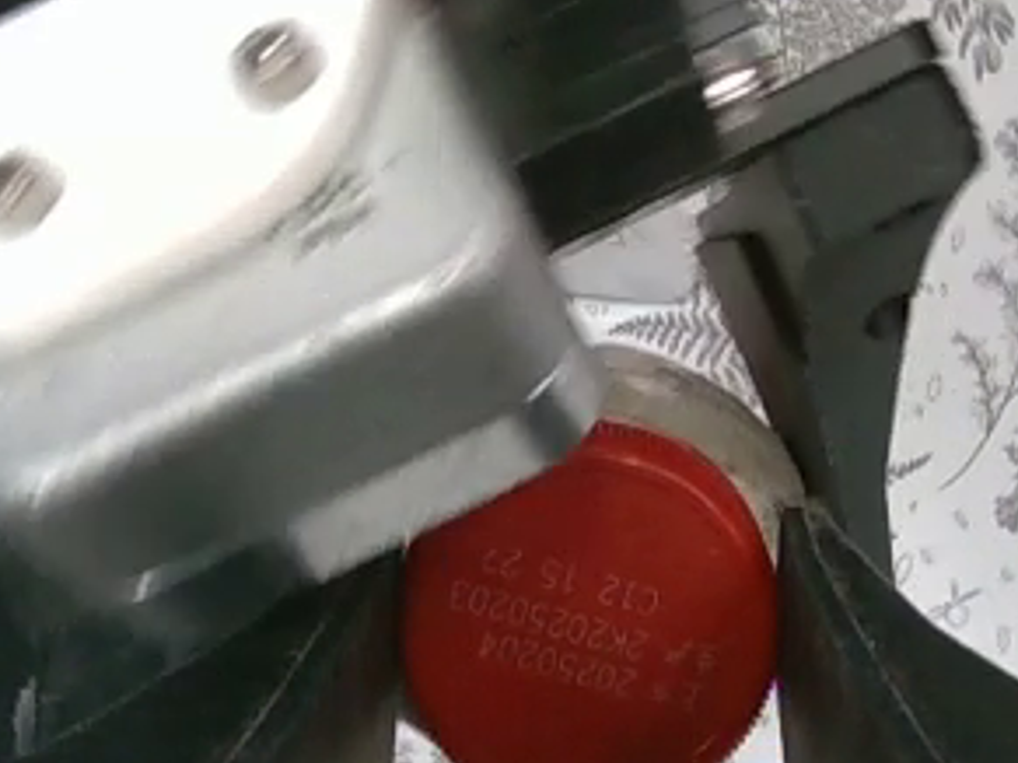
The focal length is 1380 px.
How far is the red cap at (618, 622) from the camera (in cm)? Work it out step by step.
True size ≈ 3.9 cm
Edge pixels: (435, 738), (761, 533)
Size in the image = √((761 − 435)² + (738 − 533)²) = 385 px
Depth = focal length × true size ÷ size in the image = 1380 × 3.9 ÷ 385 = 14.0 cm
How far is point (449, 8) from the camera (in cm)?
9.6
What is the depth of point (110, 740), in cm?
8.5
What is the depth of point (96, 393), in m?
0.09
